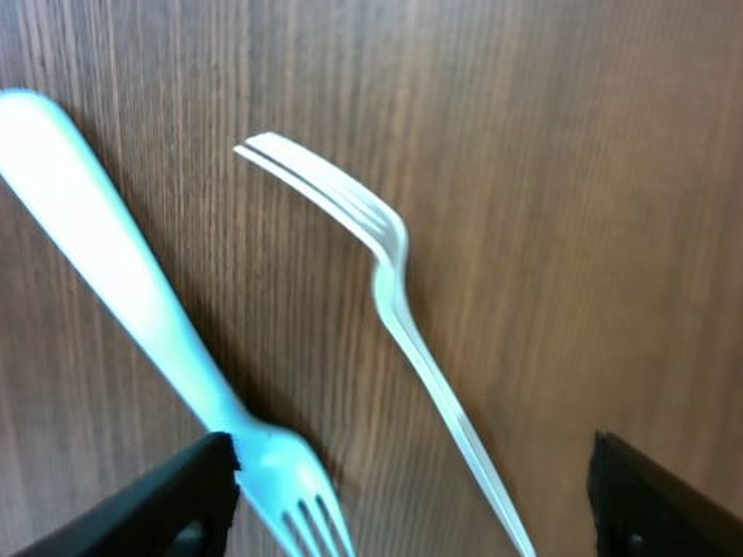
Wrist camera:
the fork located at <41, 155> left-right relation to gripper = Left.
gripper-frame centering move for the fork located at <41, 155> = 9.3 cm left, then 4.6 cm up.
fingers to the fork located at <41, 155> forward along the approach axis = 5.4 cm.
